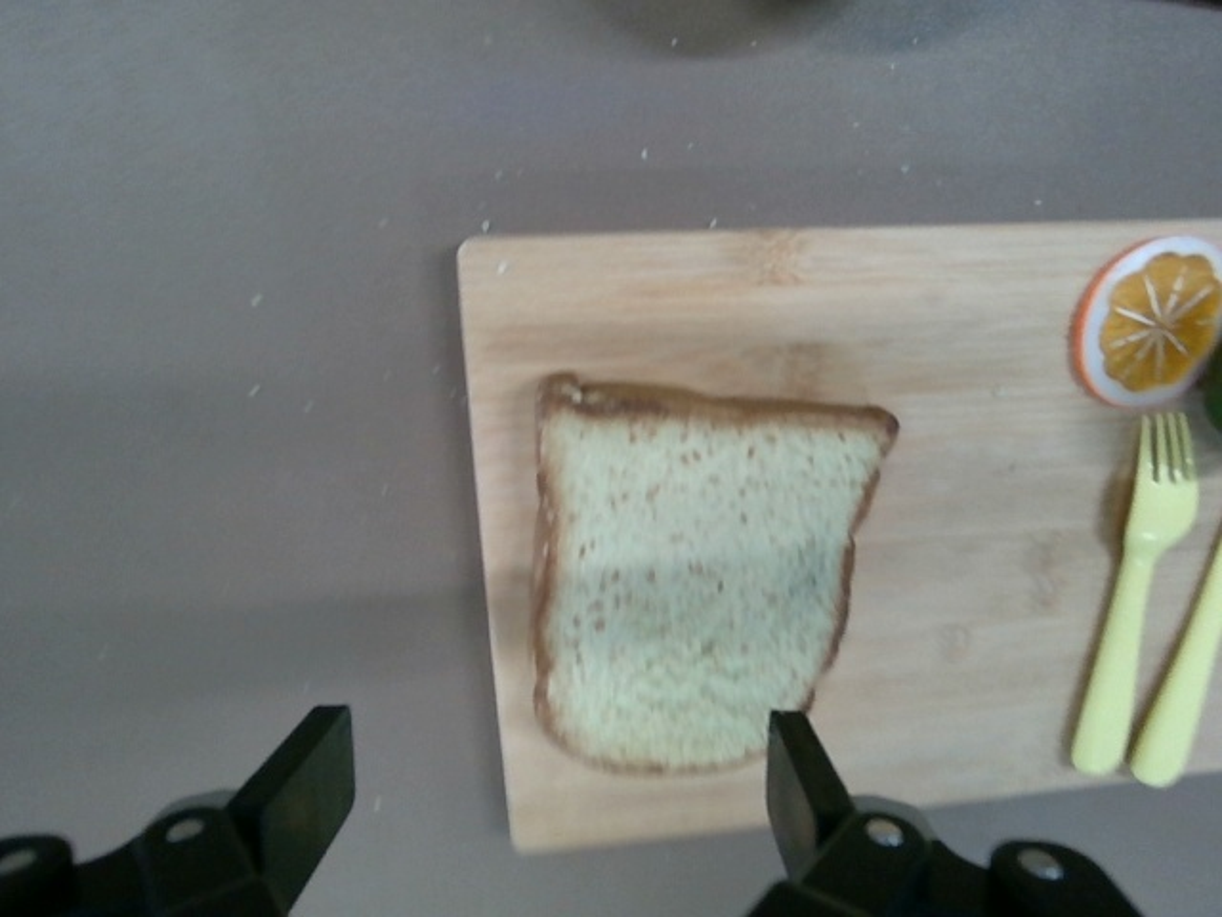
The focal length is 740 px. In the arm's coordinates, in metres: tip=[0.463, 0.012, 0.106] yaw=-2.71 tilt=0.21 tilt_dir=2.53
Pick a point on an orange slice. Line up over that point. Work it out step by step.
Orange slice: at (1150, 318)
Spot straight below the gripper: (551, 552)
Error right in the picture ≈ 0.204 m
Error up in the picture ≈ 0.078 m
Picture right, in the arm's axes = (cos(yaw), sin(yaw)) = (cos(-2.71), sin(-2.71)) = (-0.908, -0.418)
Picture up, in the arm's axes = (-sin(yaw), cos(yaw)) = (0.418, -0.908)
Move = error right · picture right + error up · picture up = 0.204 · (-0.908, -0.418) + 0.078 · (0.418, -0.908) = (-0.153, -0.156) m
New position = tip + move = (0.463, 0.012) + (-0.153, -0.156) = (0.310, -0.144) m
Distance to move = √((-0.153)² + (-0.156)²) = 0.219 m
Already lined up (within 0.02 m)? 0.219 ≥ 0.02, so no
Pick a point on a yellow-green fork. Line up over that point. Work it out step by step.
Yellow-green fork: at (1129, 581)
Spot straight below the gripper: (551, 552)
Error right in the picture ≈ 0.221 m
Error up in the picture ≈ -0.024 m
Picture right, in the arm's axes = (cos(yaw), sin(yaw)) = (cos(-2.71), sin(-2.71)) = (-0.908, -0.418)
Picture up, in the arm's axes = (-sin(yaw), cos(yaw)) = (0.418, -0.908)
Move = error right · picture right + error up · picture up = 0.221 · (-0.908, -0.418) + (-0.024) · (0.418, -0.908) = (-0.211, -0.071) m
New position = tip + move = (0.463, 0.012) + (-0.211, -0.071) = (0.252, -0.059) m
Distance to move = √((-0.211)² + (-0.071)²) = 0.223 m
Already lined up (within 0.02 m)? 0.223 ≥ 0.02, so no
